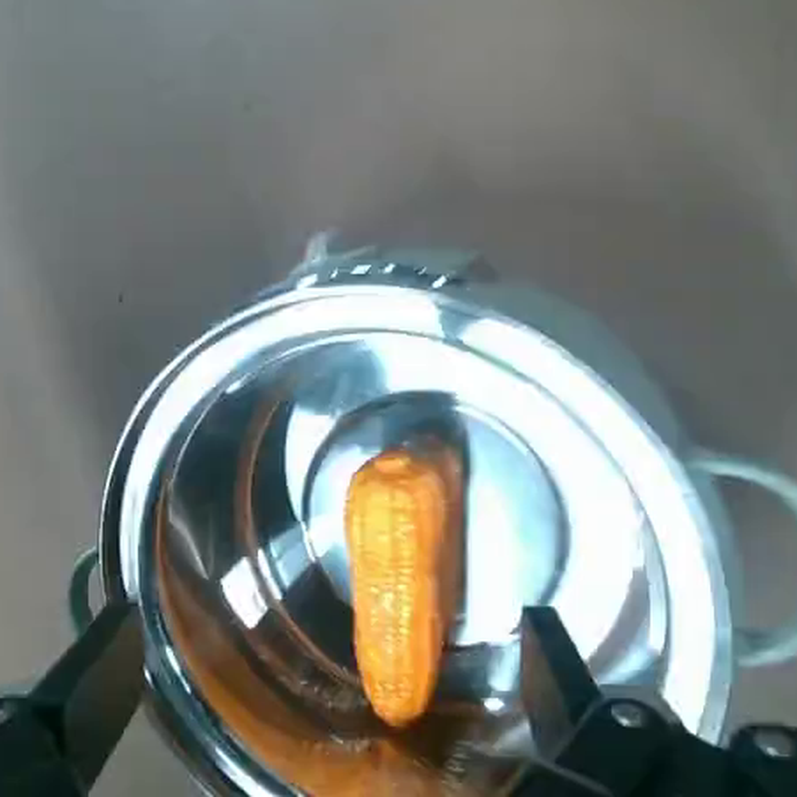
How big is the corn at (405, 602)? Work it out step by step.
Actual span: about 12.9 cm
Edges: (402, 445), (409, 724)
Apparent span = sqrt((409 - 402)^2 + (724 - 445)^2) = 279 px
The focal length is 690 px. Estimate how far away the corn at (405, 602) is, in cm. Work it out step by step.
Distance from the camera = focal length * actual span / apparent span = 690 * 12.9 / 279 = 31.9 cm
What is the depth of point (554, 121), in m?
0.33
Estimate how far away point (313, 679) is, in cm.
33.3
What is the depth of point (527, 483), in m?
0.31
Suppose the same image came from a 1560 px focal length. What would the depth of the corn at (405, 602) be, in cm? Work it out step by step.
Distance from the camera = focal length * actual span / apparent span = 1560 * 12.9 / 279 = 72.1 cm
